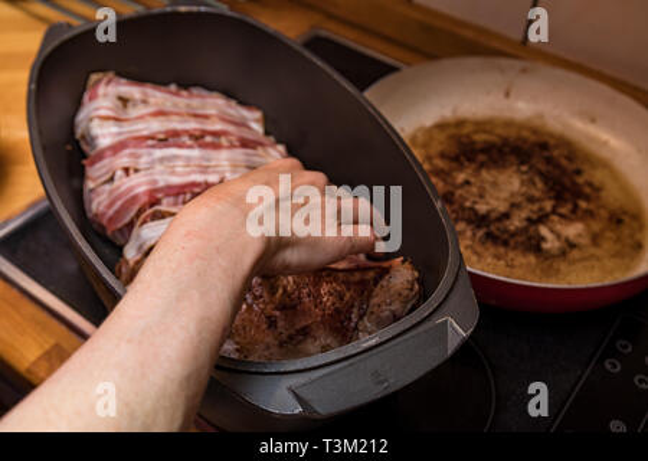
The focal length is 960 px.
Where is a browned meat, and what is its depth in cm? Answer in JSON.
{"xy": [320, 310], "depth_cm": 67.1}
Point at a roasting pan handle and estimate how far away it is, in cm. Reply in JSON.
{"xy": [389, 360], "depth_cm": 55.2}
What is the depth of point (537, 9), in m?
0.898
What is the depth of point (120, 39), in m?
0.789
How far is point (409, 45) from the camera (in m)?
0.982
